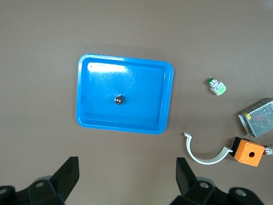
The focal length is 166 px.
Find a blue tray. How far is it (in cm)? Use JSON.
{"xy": [167, 98], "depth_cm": 59.3}
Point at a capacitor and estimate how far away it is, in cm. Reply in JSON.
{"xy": [118, 100], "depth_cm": 57.5}
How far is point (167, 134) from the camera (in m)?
0.641
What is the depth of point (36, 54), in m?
0.590
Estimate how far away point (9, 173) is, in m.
0.663
